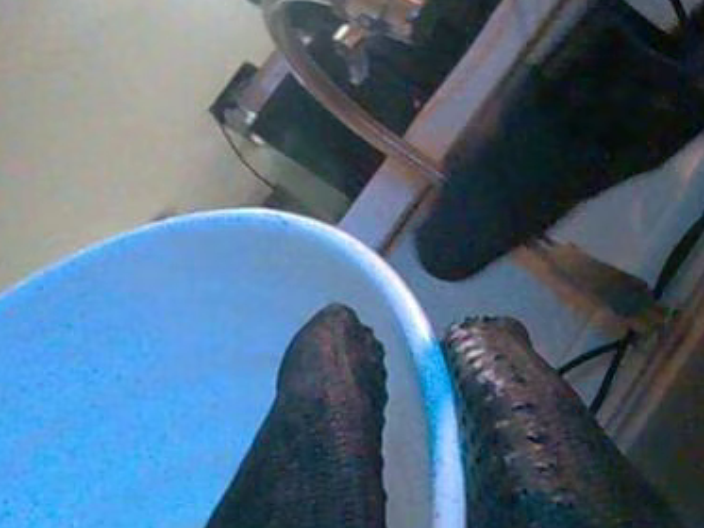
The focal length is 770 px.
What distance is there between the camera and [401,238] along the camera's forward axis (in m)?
0.537

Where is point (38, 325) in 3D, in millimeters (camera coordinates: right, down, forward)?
(-72, 14, 176)

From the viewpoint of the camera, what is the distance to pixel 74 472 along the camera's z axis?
178 mm

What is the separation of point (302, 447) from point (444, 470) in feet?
0.049

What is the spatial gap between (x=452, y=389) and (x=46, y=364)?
0.124m

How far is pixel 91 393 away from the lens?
17.8cm

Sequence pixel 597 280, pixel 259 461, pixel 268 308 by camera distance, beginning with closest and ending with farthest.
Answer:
pixel 259 461 → pixel 268 308 → pixel 597 280

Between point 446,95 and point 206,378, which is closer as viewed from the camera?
point 206,378

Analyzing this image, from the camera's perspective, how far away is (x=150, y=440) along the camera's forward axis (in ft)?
0.577

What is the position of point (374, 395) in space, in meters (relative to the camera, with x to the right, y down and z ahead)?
(0.002, 0.015, 0.083)

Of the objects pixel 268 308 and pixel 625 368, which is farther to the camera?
pixel 625 368

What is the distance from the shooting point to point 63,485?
0.178 m

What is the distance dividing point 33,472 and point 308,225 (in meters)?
0.101

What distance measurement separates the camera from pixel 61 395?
7.02 inches

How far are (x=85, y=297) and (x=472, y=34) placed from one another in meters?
0.461

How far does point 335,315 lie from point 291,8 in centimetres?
41.0

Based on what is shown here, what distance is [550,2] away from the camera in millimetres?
535

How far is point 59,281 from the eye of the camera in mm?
172

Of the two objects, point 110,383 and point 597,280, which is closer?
point 110,383

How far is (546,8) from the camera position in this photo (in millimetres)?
535

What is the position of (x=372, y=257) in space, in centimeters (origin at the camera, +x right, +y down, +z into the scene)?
(0.3, -0.1, 11.2)

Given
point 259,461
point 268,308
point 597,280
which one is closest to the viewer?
point 259,461

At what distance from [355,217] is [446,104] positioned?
0.326 ft
